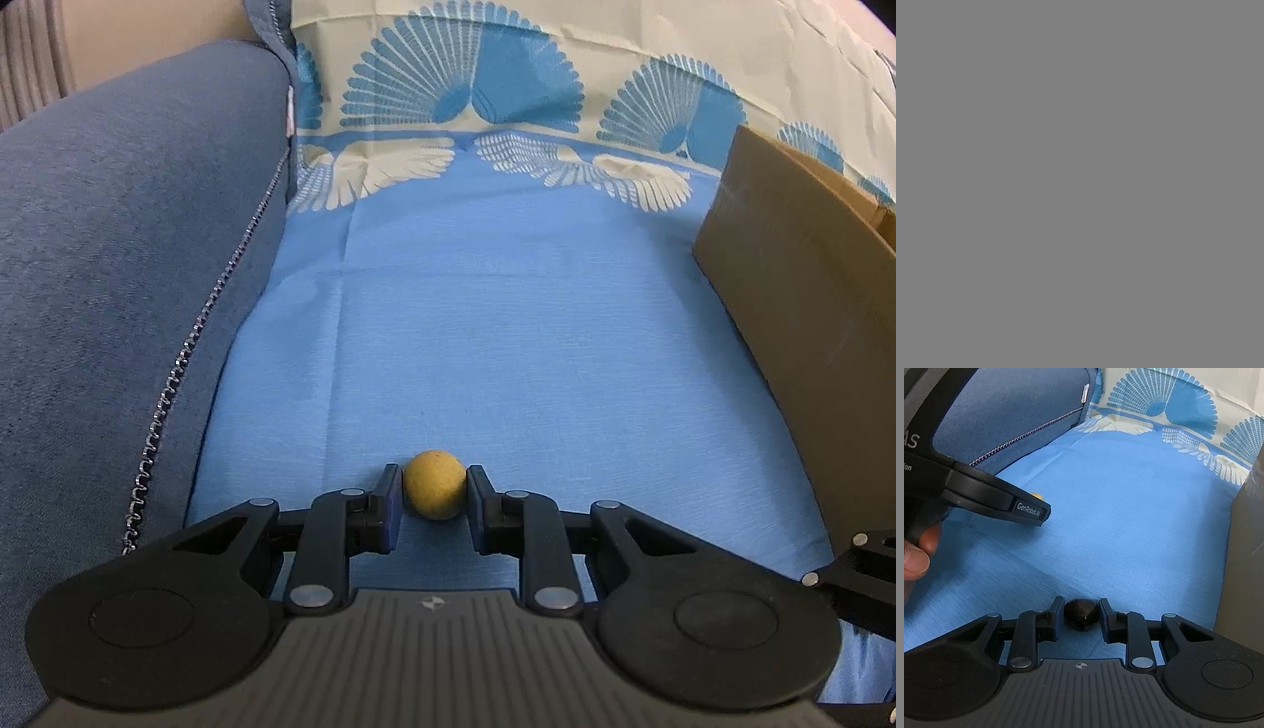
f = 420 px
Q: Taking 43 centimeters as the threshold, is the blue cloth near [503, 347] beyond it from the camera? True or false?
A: False
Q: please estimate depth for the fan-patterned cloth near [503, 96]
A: Its depth is about 39.1 centimeters.
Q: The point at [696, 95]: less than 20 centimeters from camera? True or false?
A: False
